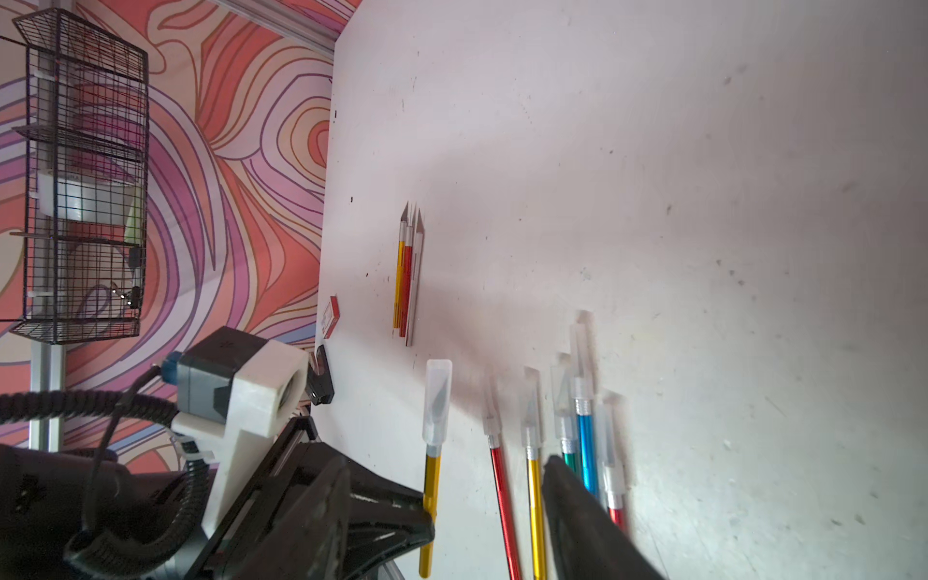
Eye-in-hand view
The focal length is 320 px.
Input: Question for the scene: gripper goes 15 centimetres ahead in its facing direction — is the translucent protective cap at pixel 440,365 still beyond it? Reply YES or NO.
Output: NO
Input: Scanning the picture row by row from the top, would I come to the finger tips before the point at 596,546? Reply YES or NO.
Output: YES
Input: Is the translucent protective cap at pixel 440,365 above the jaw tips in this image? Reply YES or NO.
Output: YES
